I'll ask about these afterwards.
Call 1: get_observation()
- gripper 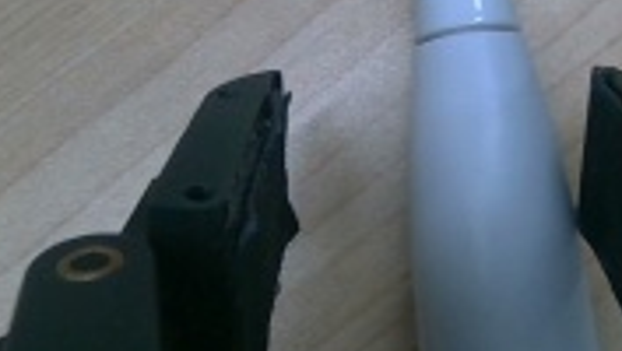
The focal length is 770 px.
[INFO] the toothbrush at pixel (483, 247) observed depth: 8.8 cm
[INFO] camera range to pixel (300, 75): 12.8 cm
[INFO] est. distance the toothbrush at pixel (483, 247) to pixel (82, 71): 7.9 cm
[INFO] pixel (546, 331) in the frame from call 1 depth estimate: 8.7 cm
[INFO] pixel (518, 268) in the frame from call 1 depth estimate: 8.7 cm
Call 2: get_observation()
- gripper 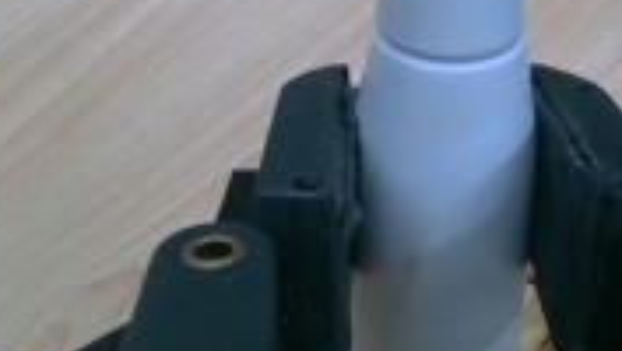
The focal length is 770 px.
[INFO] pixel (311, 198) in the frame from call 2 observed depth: 7.6 cm
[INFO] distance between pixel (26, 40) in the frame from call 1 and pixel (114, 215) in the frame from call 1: 3.5 cm
